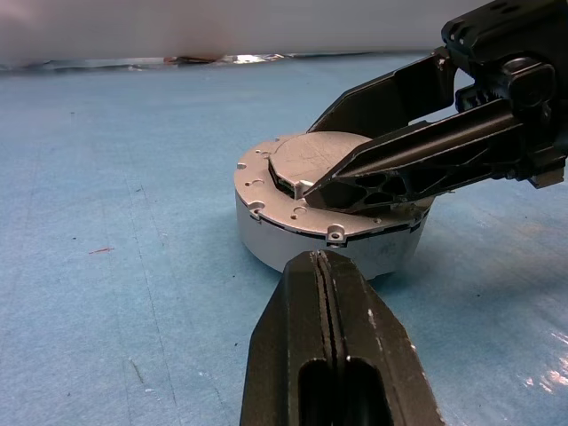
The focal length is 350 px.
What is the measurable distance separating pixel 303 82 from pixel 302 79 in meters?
0.017

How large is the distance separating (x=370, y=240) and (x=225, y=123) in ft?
0.768

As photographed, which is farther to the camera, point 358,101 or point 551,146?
point 358,101

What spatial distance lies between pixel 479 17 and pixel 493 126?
48 mm

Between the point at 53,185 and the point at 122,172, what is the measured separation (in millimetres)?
42

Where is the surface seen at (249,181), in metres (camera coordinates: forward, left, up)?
(0.148, 0.015, 0.015)

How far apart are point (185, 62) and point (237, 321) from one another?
0.510 meters

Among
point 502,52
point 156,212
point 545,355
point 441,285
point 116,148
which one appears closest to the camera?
point 502,52

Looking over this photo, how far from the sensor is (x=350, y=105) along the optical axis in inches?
6.68

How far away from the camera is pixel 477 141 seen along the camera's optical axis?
0.358 feet

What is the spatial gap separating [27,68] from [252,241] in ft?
1.638

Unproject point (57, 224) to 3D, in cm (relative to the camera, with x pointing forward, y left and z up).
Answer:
(18.6, 12.3, -0.5)

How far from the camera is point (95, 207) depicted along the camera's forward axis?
0.203 meters

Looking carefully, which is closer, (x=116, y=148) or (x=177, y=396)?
(x=177, y=396)

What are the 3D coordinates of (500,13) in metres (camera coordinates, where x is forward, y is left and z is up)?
(0.118, -0.074, 0.070)

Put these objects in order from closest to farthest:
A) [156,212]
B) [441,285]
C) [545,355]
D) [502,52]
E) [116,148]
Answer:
[502,52], [545,355], [441,285], [156,212], [116,148]

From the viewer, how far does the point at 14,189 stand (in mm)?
214

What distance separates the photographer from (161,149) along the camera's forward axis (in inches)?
10.76

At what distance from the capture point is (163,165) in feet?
0.827

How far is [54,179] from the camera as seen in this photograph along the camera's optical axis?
8.91 inches

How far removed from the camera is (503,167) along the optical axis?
11.5cm

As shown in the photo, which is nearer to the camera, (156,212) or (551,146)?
(551,146)

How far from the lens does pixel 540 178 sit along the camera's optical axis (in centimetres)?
12.1
